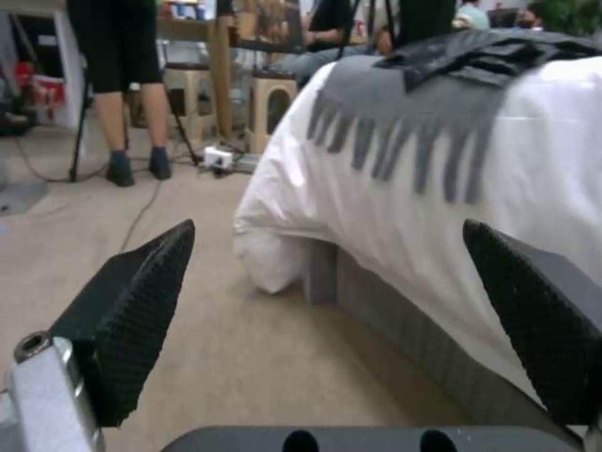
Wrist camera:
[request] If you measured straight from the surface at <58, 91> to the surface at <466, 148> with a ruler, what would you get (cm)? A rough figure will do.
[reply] 296
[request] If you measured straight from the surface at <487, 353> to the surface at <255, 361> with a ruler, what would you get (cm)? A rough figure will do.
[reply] 50
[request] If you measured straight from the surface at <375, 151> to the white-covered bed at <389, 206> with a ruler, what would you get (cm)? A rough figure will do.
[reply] 9
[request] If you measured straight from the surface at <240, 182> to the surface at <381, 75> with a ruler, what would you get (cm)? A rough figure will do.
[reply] 127
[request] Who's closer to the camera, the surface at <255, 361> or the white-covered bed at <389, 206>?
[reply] white-covered bed at <389, 206>
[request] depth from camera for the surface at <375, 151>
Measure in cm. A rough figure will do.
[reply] 60
